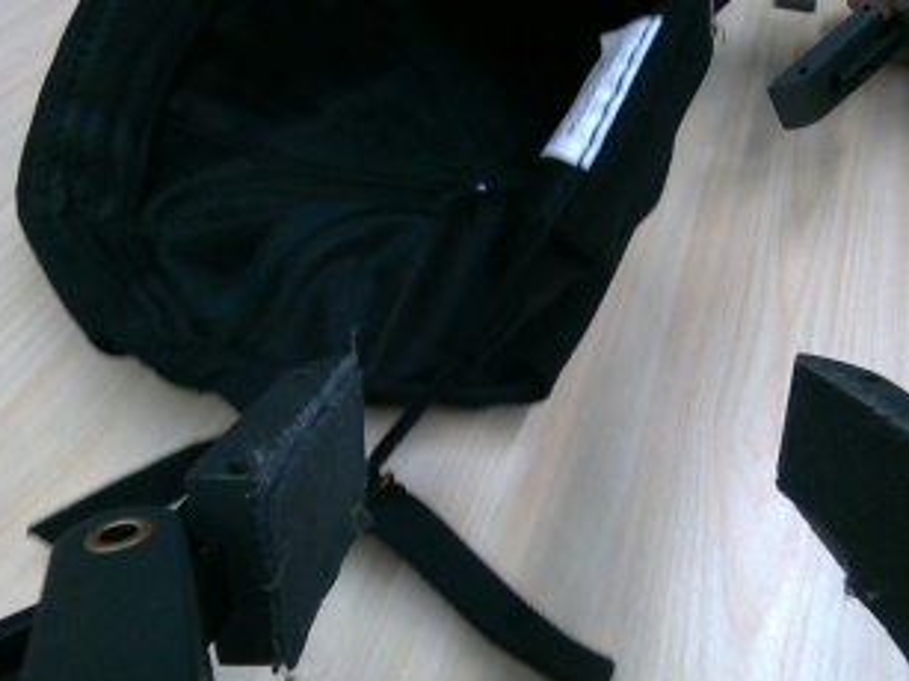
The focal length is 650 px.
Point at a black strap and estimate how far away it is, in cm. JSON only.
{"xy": [410, 528], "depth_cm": 17.2}
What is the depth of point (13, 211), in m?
0.236
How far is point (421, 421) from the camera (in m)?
0.194
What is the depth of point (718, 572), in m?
0.172
